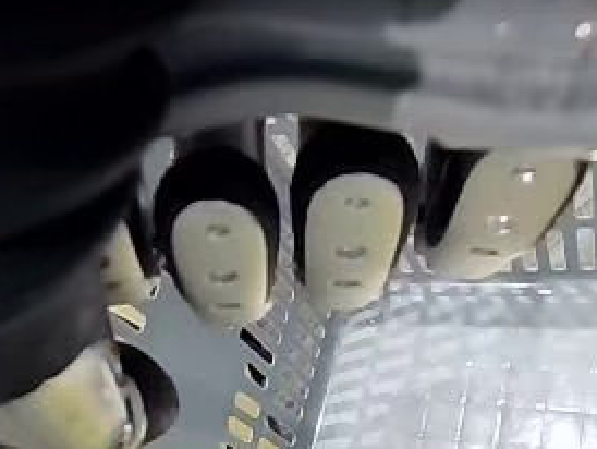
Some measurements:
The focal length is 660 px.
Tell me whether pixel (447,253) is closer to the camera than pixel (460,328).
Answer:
yes
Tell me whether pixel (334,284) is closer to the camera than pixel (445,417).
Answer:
yes
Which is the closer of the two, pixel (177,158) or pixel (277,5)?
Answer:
pixel (277,5)
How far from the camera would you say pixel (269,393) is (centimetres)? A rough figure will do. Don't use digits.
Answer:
thirty-one centimetres
